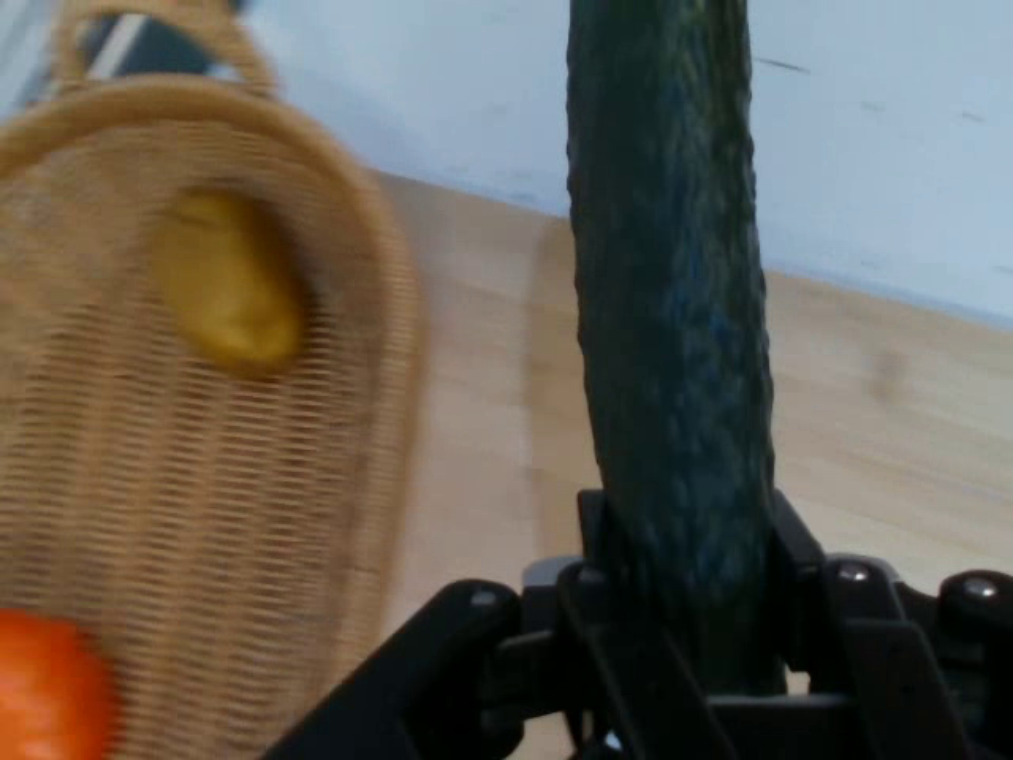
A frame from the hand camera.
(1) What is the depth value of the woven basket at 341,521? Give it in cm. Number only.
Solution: 41.7
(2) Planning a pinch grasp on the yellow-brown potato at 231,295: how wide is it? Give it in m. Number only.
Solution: 0.058
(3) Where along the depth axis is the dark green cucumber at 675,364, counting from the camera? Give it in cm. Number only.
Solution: 14.4
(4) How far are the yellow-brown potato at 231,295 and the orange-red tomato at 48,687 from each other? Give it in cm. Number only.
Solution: 17.1
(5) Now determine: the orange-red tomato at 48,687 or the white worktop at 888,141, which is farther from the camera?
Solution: white worktop
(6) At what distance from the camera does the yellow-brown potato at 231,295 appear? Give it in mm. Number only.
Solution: 404
